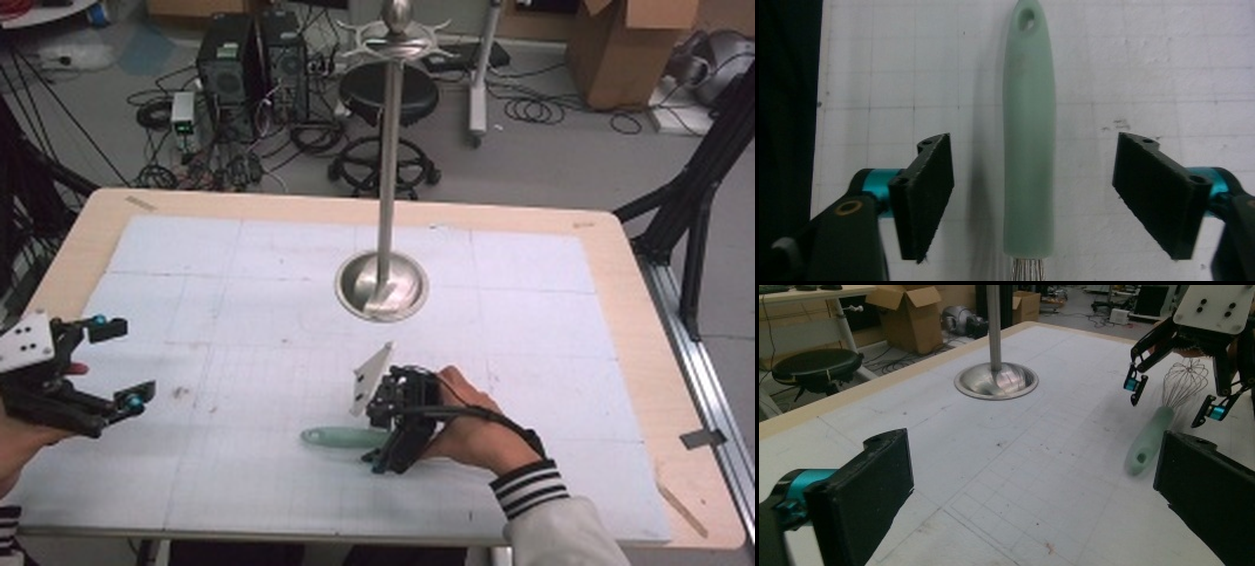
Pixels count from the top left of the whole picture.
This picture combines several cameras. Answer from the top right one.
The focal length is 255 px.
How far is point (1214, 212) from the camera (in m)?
0.069
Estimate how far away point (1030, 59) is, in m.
0.117
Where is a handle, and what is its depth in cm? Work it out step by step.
Position in the image: (1028, 135)
Edge pixels: (1005, 140), (1054, 140)
Apparent size = 1054 - 1005 = 49 px
True size ≈ 2.3 cm
Depth = focal length × true size / apparent size = 255 × 2.3 / 49 = 12.0 cm
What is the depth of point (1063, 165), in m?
0.134
